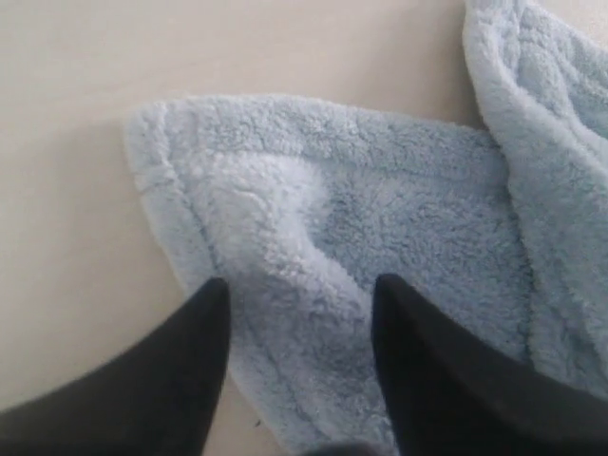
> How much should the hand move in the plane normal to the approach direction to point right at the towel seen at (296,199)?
3 mm left, 27 mm up.
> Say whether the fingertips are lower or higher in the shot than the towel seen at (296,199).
Lower.
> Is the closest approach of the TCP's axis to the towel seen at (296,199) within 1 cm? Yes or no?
No.
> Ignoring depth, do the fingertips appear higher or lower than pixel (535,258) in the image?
Lower.
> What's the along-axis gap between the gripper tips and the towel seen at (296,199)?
25 mm.
